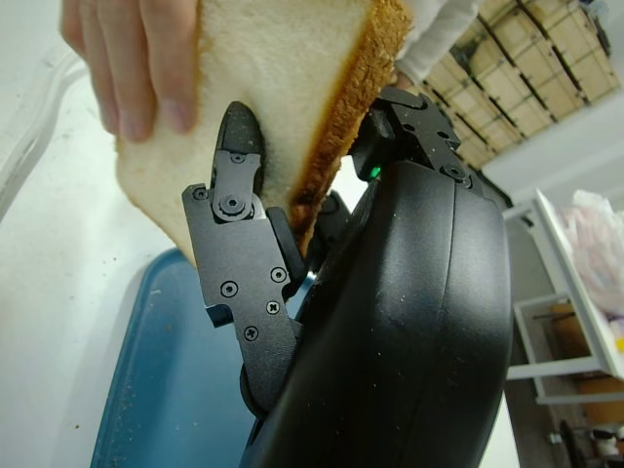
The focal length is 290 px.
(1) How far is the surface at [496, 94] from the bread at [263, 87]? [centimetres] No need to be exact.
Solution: 264 centimetres.
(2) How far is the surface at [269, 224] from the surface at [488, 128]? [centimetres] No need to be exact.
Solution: 282 centimetres.
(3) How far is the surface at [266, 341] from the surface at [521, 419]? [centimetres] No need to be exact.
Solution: 202 centimetres.
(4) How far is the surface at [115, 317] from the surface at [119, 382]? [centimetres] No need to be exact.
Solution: 4 centimetres.
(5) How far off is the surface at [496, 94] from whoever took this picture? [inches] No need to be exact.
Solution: 83 inches.
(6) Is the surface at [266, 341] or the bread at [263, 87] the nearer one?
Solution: The surface at [266, 341].
